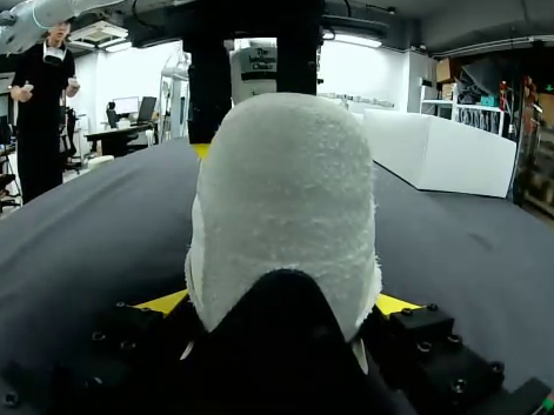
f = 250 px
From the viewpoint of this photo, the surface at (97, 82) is 13.0 ft away.
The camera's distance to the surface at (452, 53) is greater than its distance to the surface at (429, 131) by 9.1 ft.
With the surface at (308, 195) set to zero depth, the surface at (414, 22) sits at 11.0 ft.
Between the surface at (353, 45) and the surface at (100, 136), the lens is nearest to the surface at (100, 136).
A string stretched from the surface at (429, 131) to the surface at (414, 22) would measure 17.7 ft.
